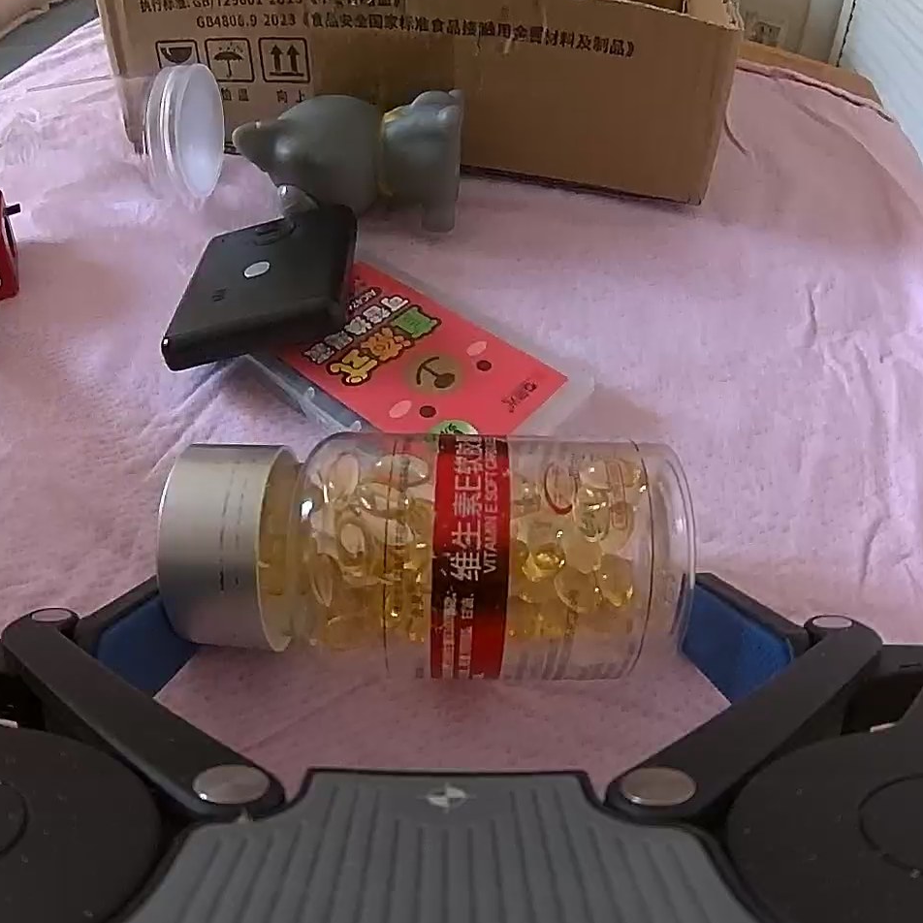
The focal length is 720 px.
<question>Against the jar at pixel (x=434, y=555) as a reference, what is the depth of the grey toy at pixel (x=333, y=147) relative to the camera? Answer farther or closer.</question>
<answer>Farther.</answer>
<question>If you start at the grey toy at pixel (x=333, y=147) and move toward the jar at pixel (x=434, y=555) in the picture, do you go down or up?</question>
<answer>Down.</answer>
<question>From this view, does the jar at pixel (x=434, y=555) appear wider than 23 mm? Write 1 for yes and 0 for no.</question>
<answer>1</answer>
